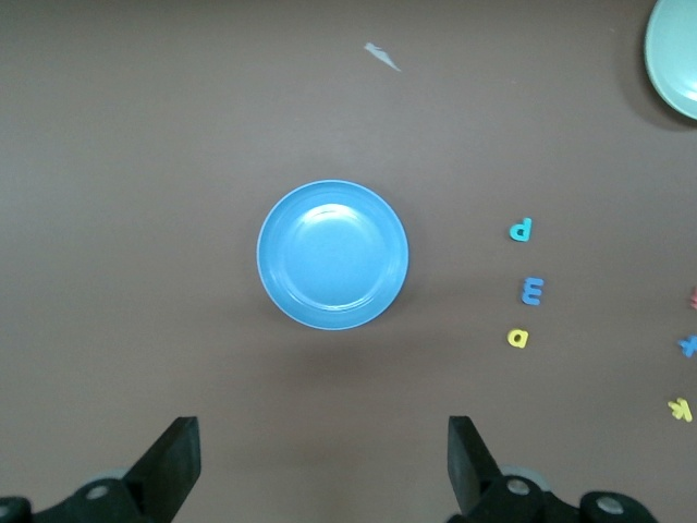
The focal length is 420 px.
the blue plate at <332, 250> broader than 30 cm

nope

Quick one: depth of the blue plate at <332, 250>?

57.0 cm

